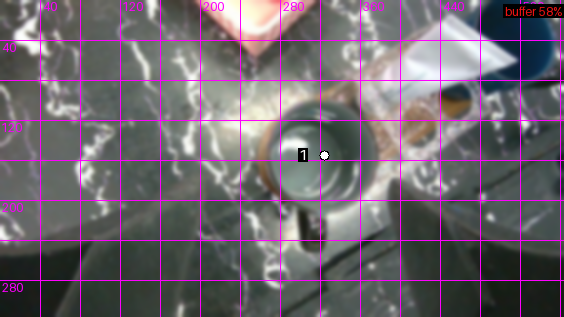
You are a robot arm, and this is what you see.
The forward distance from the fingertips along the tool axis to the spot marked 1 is 4.7 in.
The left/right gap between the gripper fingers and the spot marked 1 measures 1.1 in right.
